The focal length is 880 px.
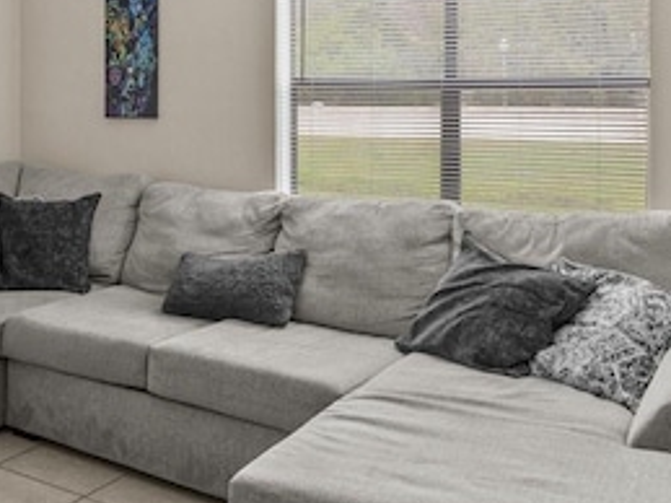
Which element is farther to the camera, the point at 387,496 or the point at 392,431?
the point at 392,431

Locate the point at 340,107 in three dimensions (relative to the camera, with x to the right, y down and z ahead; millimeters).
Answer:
(16, -668, 4063)

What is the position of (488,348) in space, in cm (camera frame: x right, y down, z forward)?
(46, 29, 296)

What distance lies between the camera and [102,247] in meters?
4.17

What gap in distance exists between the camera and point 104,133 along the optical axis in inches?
183

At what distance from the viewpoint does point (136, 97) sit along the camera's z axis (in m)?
4.50

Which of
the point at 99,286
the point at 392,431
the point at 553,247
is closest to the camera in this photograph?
the point at 392,431

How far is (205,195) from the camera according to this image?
13.4 ft

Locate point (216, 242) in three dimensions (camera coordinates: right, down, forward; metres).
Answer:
(-0.53, -0.04, 3.89)

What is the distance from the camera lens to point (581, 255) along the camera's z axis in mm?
3254

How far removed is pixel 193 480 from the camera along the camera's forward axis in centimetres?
320

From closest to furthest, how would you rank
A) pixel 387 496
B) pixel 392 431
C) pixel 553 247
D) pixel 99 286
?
pixel 387 496 < pixel 392 431 < pixel 553 247 < pixel 99 286

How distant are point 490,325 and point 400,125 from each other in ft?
4.08

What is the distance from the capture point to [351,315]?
11.5 ft

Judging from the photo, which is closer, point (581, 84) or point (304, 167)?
point (581, 84)

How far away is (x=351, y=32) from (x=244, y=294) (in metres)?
1.33

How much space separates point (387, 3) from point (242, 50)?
764 mm

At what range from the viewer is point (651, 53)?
3413 millimetres

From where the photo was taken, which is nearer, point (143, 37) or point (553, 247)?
point (553, 247)

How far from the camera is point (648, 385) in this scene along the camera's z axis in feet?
8.90

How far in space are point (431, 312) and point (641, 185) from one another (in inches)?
38.7

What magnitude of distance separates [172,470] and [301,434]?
100 centimetres

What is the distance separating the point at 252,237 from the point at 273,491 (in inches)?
72.1
